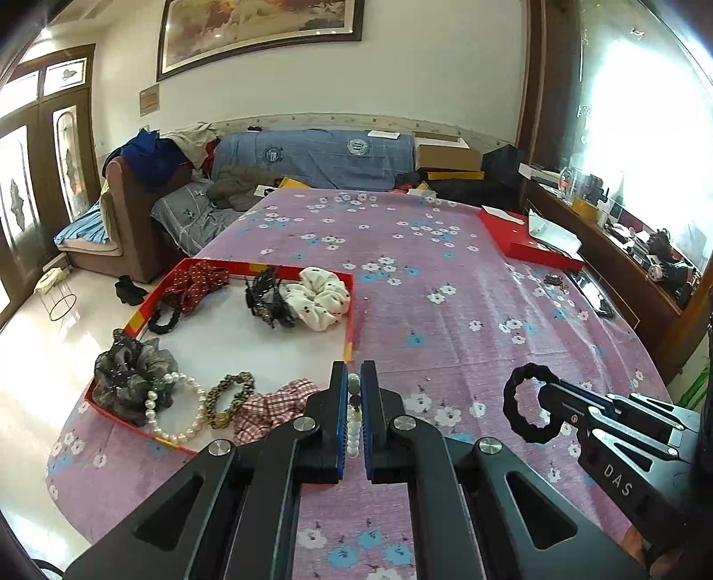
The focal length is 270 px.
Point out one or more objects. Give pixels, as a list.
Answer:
- bead bracelet (354, 417)

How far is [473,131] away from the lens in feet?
5.006

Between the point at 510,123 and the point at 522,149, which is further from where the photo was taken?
the point at 510,123

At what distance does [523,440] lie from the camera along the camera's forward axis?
211mm

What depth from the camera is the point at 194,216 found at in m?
1.415

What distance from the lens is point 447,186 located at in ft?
4.117

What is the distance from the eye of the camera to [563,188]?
2.563ft

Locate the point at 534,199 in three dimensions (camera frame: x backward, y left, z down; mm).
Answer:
(-1079, -890, -489)

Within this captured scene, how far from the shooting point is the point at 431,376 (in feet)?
0.916

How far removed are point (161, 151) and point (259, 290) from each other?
1.707 meters

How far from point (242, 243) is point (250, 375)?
0.318m

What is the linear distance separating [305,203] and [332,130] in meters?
1.323

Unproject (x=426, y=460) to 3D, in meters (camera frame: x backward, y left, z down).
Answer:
(-0.062, -0.019, 0.043)

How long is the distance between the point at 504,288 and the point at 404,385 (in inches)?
10.95

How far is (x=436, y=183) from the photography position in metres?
1.283

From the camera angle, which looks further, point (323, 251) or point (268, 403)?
point (323, 251)

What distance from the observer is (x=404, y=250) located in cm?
49.9
